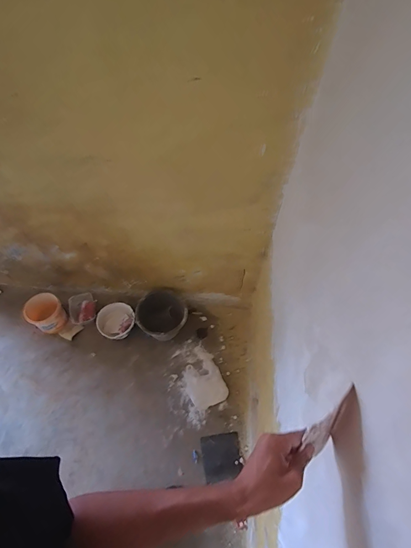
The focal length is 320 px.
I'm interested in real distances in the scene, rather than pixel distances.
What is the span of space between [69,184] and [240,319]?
3.310ft

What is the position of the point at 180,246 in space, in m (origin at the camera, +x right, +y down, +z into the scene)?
(-0.103, -0.115, 1.329)

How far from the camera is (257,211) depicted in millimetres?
1137

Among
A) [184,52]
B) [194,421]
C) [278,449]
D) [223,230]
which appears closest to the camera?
[278,449]

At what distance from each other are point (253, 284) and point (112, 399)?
0.853 meters

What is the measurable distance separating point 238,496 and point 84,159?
104.4 cm

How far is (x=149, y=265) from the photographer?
148.4 centimetres

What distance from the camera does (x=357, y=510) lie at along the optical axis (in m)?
0.423

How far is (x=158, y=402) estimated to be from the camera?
4.788 ft

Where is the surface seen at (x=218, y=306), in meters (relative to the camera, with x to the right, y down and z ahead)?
(0.069, 0.175, 1.687)

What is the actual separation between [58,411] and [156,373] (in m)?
0.464

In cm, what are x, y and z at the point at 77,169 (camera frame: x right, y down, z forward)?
(-44.6, -36.4, 111.3)

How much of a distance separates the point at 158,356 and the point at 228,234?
73.4cm

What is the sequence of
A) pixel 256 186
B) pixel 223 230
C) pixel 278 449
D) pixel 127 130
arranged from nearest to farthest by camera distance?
1. pixel 278 449
2. pixel 127 130
3. pixel 256 186
4. pixel 223 230

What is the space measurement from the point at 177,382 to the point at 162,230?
73.3 centimetres

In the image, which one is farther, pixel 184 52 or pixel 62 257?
pixel 62 257

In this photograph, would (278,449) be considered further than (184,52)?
No

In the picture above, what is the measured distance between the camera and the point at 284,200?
1.080m

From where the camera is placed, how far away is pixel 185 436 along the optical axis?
1.376 m

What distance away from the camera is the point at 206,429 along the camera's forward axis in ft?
4.521

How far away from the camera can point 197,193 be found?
110.8 centimetres

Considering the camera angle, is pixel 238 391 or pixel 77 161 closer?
pixel 77 161

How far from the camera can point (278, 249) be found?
1.214m
